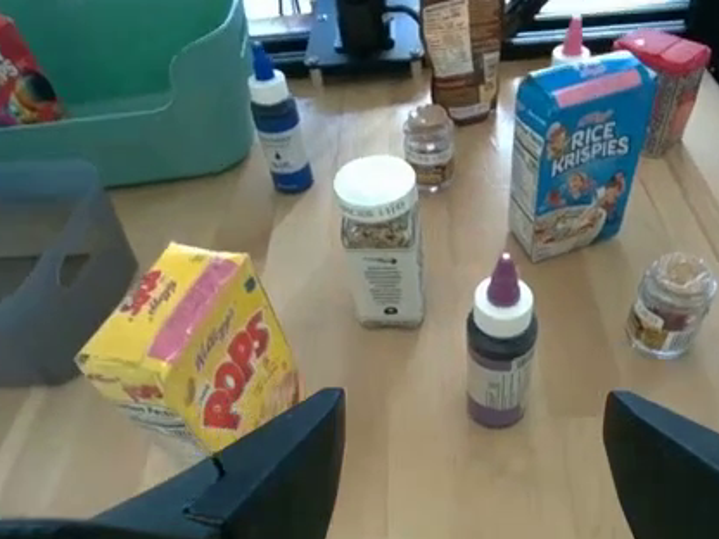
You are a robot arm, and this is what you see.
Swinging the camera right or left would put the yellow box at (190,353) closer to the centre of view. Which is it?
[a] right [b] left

b

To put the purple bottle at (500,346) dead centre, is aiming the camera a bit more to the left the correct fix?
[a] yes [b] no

b

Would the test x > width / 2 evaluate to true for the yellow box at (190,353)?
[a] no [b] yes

a

